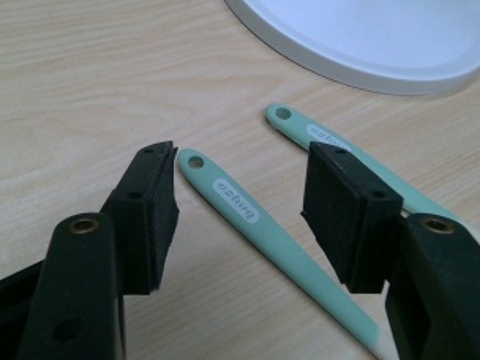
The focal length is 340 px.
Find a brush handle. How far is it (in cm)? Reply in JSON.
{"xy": [210, 182], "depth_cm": 14.7}
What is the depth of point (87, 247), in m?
0.07
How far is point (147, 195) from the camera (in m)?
0.08
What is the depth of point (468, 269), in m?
0.06
